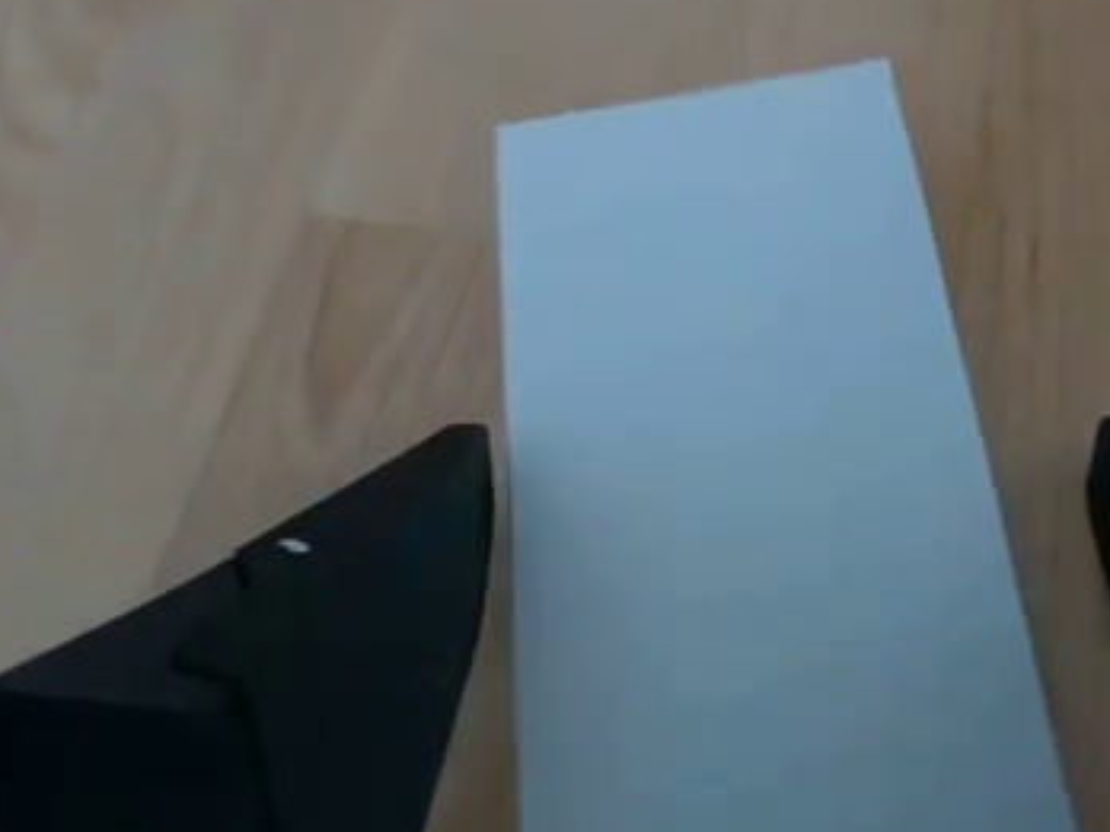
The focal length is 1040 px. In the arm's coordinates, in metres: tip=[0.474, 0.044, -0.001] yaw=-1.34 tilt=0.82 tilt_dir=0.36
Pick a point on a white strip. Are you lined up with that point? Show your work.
White strip: pixel (779, 677)
Where the gripper would land if lowered vertically: (788, 477)
Gap right in the picture ≈ -0.002 m
Gap up in the picture ≈ -0.020 m
Picture right, in the arm's axes = (cos(yaw), sin(yaw)) = (cos(-1.34), sin(-1.34)) = (0.229, -0.973)
Picture up, in the arm's axes = (-sin(yaw), cos(yaw)) = (0.973, 0.229)
Move = gap right × picture right + gap up × picture up = -0.002 × (0.229, -0.973) + (-0.020) × (0.973, 0.229) = (-0.020, -0.003) m
Target = tip + move = (0.474, 0.044) + (-0.020, -0.003) = (0.454, 0.041) m
Distance to move = √((-0.020)² + (-0.003)²) = 0.02022 m
Lined up (within 0.02 m)? 0.02022 ≥ 0.02, so no
